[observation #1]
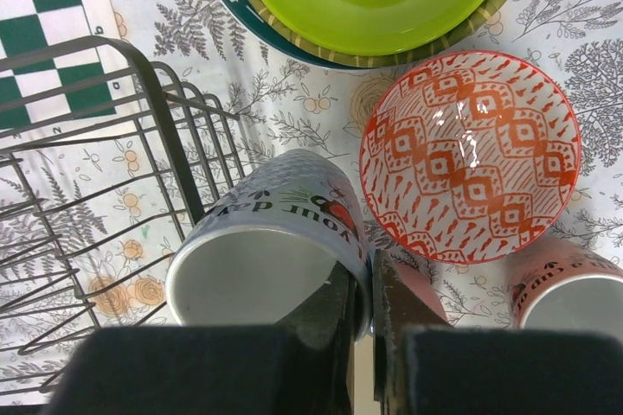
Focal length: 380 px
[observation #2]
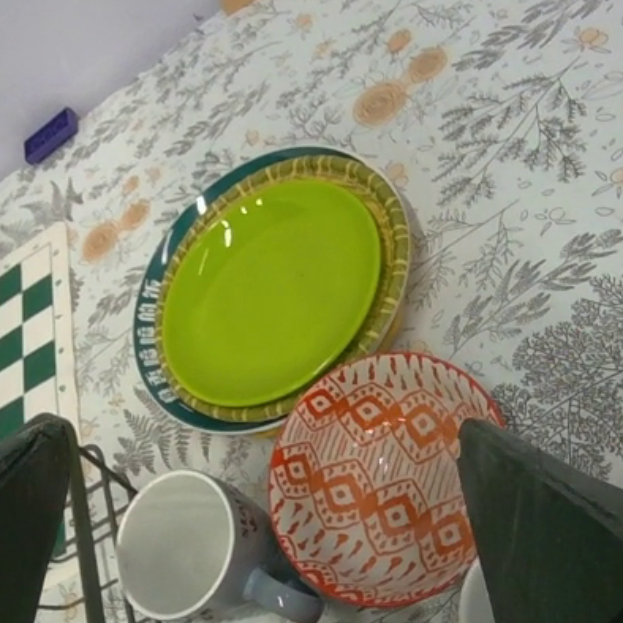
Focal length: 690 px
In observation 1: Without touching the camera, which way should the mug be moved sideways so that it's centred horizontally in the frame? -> Left.
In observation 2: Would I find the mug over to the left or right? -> Left.
